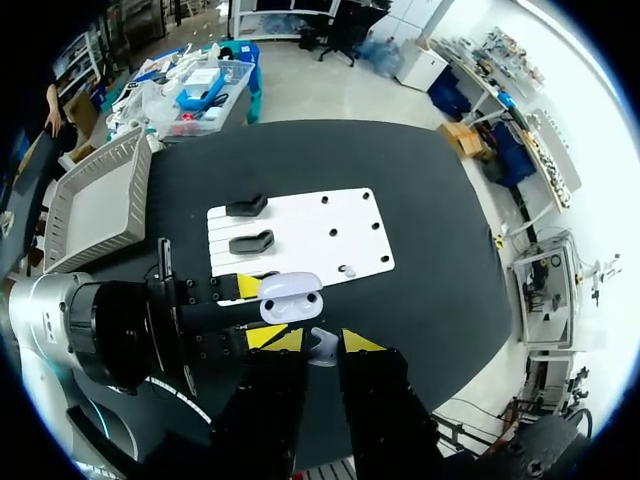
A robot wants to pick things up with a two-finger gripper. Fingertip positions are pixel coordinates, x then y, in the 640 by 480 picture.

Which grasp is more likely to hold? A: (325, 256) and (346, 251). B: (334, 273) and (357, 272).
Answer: B

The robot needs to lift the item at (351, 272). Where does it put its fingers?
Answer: [[343, 287], [345, 256]]

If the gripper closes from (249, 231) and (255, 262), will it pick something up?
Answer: Yes

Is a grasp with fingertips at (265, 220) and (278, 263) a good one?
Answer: Yes

